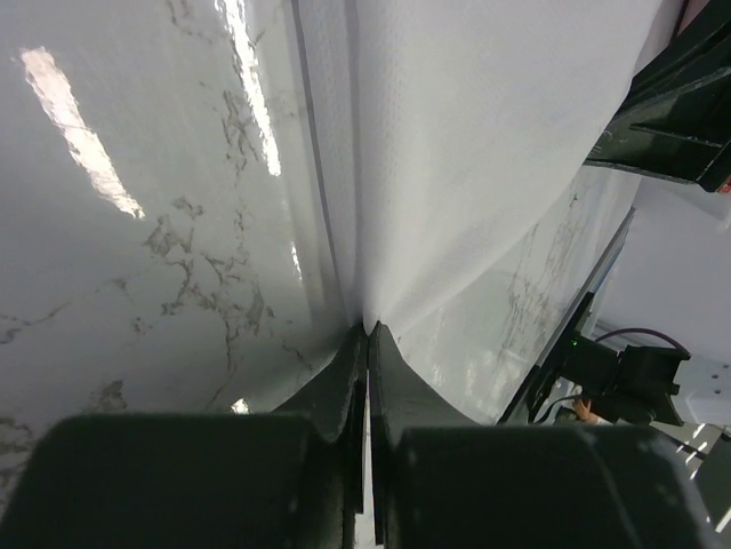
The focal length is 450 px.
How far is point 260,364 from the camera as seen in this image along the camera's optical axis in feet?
0.388

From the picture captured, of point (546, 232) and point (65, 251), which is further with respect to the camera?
point (546, 232)

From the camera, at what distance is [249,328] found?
10.9cm

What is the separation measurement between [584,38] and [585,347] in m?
0.482

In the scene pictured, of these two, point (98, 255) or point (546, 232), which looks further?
point (546, 232)

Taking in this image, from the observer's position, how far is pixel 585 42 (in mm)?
175

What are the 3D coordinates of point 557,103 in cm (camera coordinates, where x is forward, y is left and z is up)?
(18.0, -7.5, 7.0)

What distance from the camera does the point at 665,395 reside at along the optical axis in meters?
0.495

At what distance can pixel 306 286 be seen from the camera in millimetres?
121

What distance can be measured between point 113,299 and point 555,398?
0.674 metres

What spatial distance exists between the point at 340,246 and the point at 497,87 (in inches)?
2.99

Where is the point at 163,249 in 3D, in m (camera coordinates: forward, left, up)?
(0.083, 0.039, 0.005)

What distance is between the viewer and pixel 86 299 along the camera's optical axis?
7.5 centimetres

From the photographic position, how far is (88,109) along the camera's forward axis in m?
0.064

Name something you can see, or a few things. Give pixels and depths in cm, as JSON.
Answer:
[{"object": "cloth", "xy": [457, 149], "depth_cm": 14.3}]

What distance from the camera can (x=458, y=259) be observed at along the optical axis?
171 millimetres

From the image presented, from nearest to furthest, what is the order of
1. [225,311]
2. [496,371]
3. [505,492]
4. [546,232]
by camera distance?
[505,492] < [225,311] < [546,232] < [496,371]

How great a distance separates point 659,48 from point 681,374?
34.4 cm
